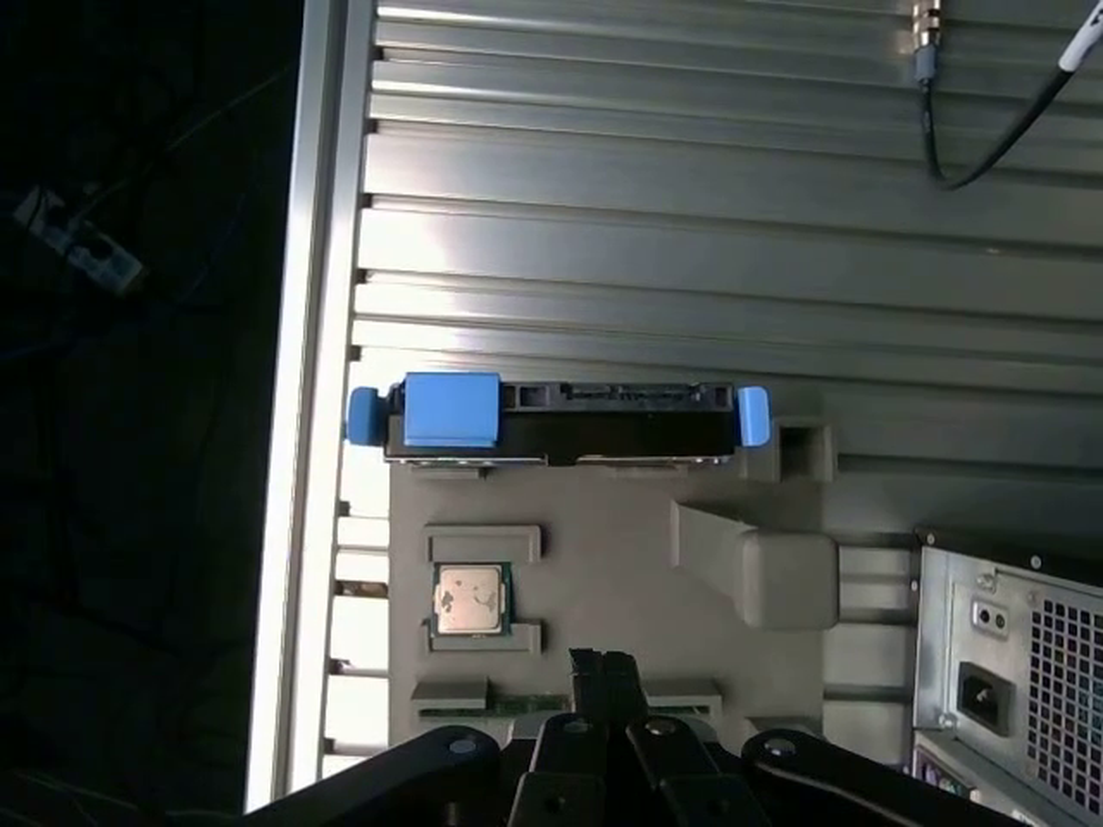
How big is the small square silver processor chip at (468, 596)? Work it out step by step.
Physical span: about 3.2 cm
Edges: (468, 565), (468, 634)
Span in pixels = 634 - 565 = 69 px
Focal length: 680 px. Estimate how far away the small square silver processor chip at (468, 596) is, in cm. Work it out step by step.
Distance = focal length * physical span / span in pixels = 680 * 3.2 / 69 = 31.5 cm
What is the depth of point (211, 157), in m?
1.173
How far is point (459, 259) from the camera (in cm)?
35.1
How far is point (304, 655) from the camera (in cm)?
34.2
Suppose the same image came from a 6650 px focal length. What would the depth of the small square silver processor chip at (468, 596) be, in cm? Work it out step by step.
Distance = focal length * physical span / span in pixels = 6650 * 3.2 / 69 = 308.4 cm
